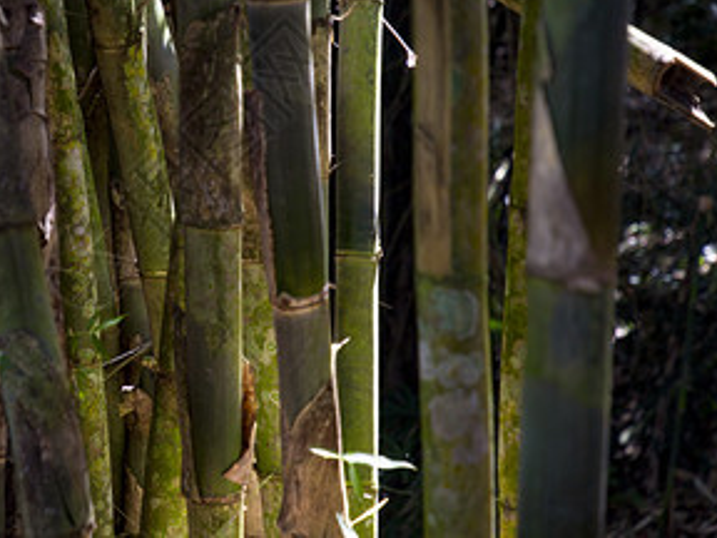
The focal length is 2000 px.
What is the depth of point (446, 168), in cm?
203.9
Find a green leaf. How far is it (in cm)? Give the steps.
Location: (364, 459)
Edge pixels: (312, 452), (417, 469)
Apparent size = sqrt((417 - 312)**2 + (469 - 452)**2) = 106 px
Actual size ~ 13.0 cm
Depth = focal length * actual size / apparent size = 2000 * 13.0 / 106 = 245.3 cm
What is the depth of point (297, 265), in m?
2.388
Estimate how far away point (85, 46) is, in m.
2.892
